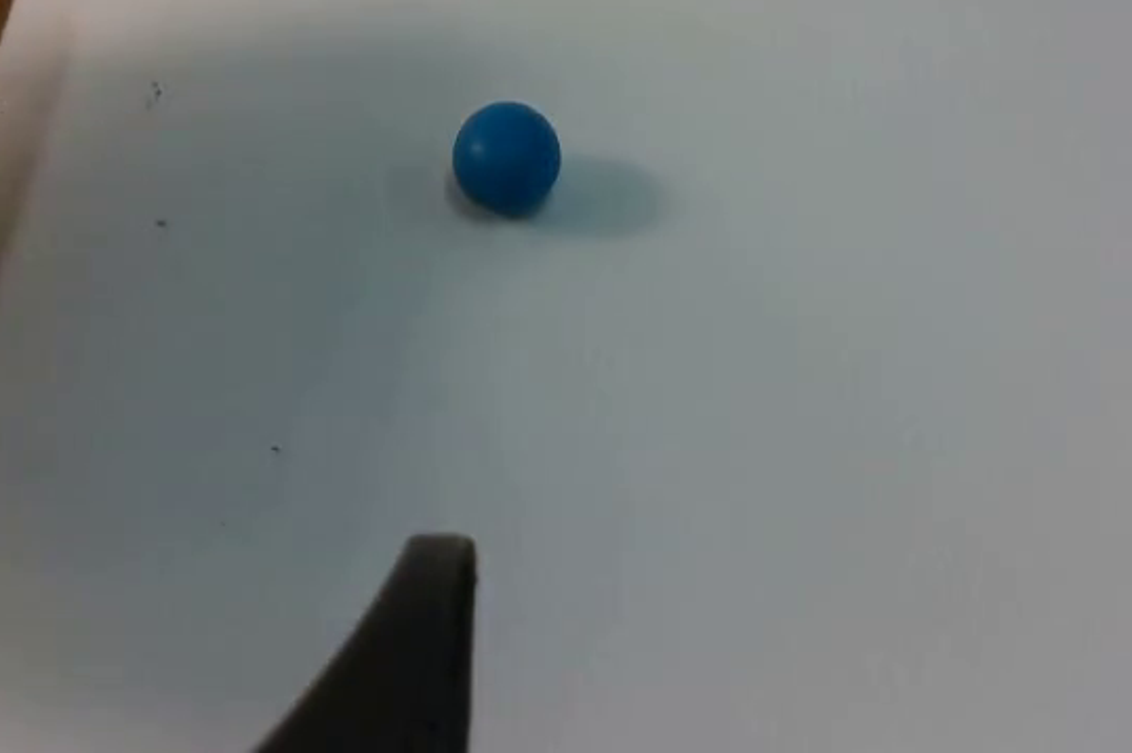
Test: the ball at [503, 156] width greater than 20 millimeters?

yes

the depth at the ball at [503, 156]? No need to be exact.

47 centimeters

